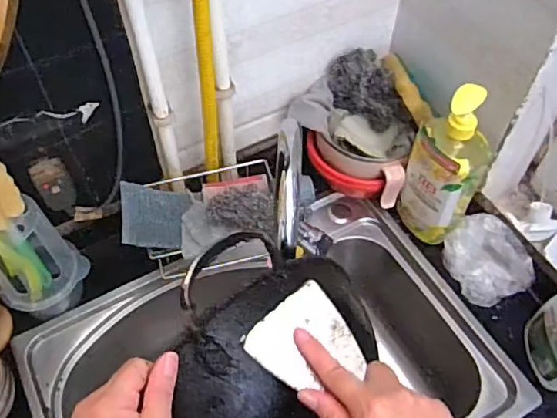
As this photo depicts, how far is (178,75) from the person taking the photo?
706mm

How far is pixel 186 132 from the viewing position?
2.619ft

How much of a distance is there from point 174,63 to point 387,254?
41.7cm

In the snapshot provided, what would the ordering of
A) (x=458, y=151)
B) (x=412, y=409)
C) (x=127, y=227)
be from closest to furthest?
(x=412, y=409)
(x=127, y=227)
(x=458, y=151)

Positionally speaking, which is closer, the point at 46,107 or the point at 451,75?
the point at 46,107

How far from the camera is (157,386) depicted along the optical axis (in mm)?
389

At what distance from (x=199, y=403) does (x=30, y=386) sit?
428 millimetres

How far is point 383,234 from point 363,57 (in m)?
0.266

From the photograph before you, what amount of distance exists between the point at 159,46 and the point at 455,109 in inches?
14.38

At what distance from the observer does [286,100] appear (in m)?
0.865

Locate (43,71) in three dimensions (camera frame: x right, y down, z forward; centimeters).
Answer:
(-26.2, -15.4, 61.0)

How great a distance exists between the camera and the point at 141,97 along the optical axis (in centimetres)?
70.6

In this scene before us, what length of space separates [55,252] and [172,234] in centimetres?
17.1

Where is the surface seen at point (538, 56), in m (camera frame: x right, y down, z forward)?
(0.303, -0.178, 0.655)

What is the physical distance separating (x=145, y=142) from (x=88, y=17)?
211 millimetres

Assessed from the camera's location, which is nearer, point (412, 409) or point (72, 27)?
point (412, 409)

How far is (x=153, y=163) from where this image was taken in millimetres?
808

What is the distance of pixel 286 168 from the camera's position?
510 mm

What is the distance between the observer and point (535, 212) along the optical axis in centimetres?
85.2

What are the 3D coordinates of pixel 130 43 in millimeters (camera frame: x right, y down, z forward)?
(-170, -190, 632)

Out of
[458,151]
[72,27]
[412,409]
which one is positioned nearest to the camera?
[412,409]

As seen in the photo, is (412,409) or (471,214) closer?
(412,409)

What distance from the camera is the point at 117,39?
2.074ft
